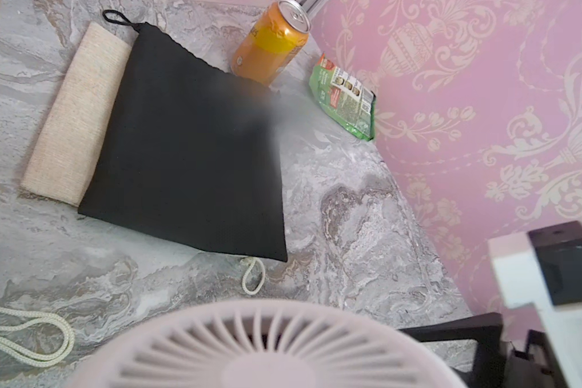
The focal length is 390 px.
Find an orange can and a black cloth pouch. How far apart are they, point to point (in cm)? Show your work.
Orange can: at (276, 38), depth ≈ 48.5 cm
Black cloth pouch: at (188, 174), depth ≈ 41.1 cm
Offset in the image plane ≈ 19.0 cm
Depth offset = 48.5 − 41.1 = 7.4 cm
Total distance = √(offset in the image plane² + depth offset²) = √(19.0² + 7.4²) = 20.4 cm
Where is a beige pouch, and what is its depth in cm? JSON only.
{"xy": [74, 131], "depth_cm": 36.7}
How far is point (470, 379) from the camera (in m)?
0.27
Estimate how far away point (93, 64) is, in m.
0.41
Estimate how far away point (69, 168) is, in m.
0.35
